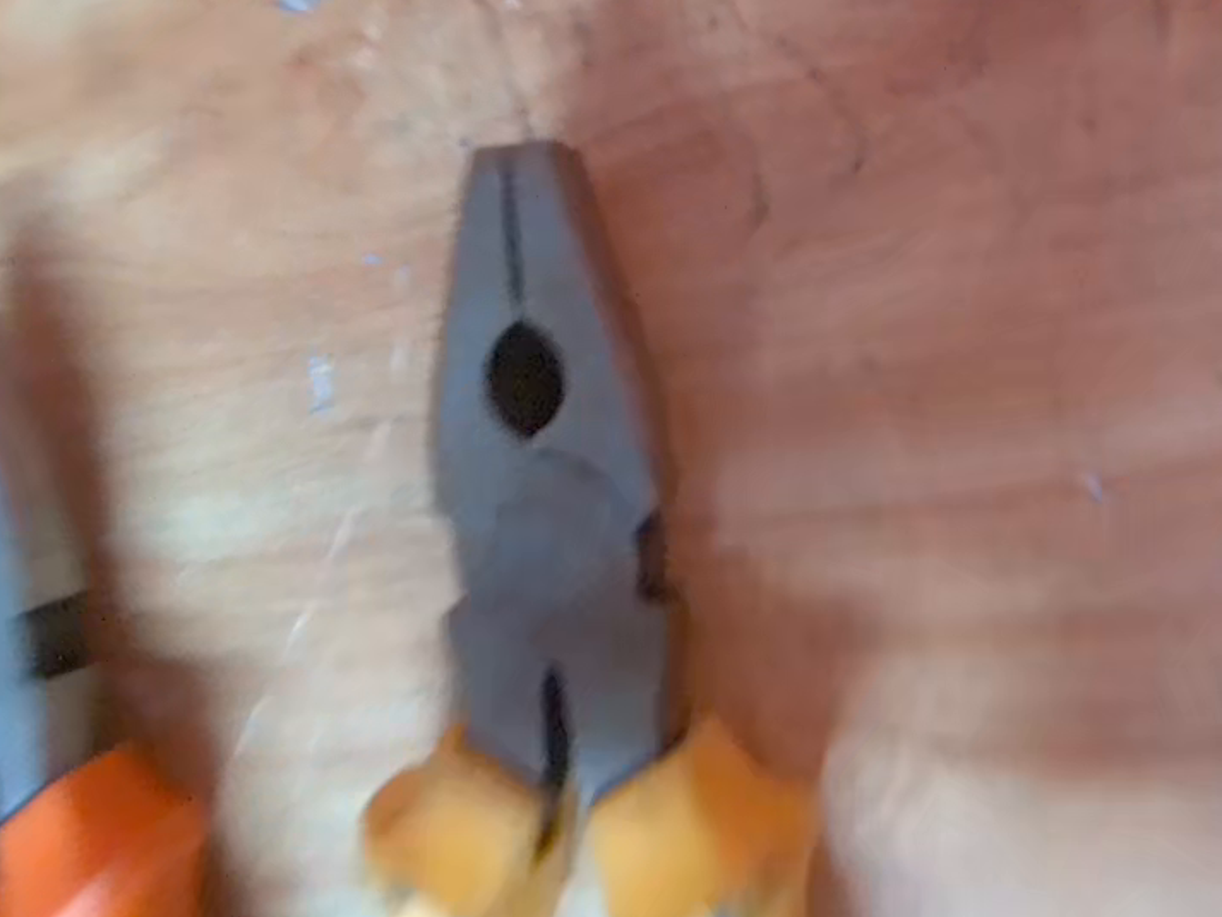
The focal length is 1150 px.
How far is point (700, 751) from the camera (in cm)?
11.2
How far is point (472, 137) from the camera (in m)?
0.13
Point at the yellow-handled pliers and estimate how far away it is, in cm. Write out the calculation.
Position in the image: (568, 746)
Endpoints: (361, 830), (807, 793)
Apparent size = sqrt((807 - 361)**2 + (830 - 793)**2) = 448 px
Real size ~ 4.5 cm
Depth = focal length * real size / apparent size = 1150 * 4.5 / 448 = 11.6 cm
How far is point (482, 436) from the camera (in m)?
0.11
